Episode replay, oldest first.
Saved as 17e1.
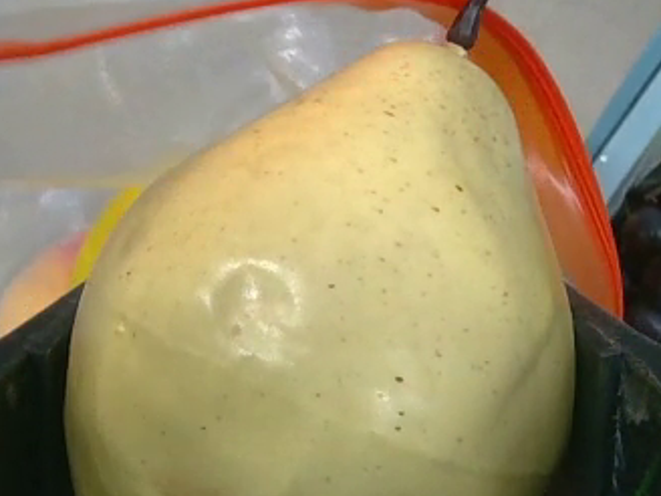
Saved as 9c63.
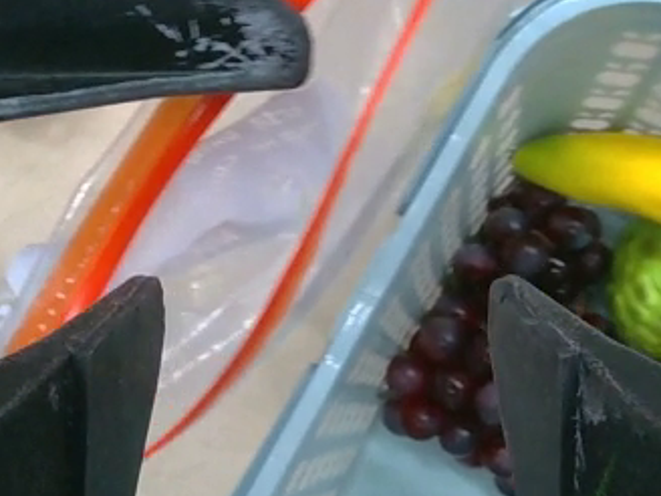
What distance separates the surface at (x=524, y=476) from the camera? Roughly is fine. 0.13 m
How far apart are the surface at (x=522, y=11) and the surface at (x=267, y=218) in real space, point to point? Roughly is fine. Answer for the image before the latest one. 0.28 m
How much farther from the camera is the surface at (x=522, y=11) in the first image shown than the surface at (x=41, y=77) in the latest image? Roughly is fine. 0.20 m
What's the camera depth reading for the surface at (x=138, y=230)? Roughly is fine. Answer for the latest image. 0.16 m
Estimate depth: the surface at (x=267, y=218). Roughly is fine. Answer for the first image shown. 0.09 m
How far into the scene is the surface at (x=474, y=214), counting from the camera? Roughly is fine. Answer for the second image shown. 0.36 m
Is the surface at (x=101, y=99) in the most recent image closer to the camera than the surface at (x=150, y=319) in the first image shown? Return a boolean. False
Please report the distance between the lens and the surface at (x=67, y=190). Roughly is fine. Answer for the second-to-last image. 0.38 m
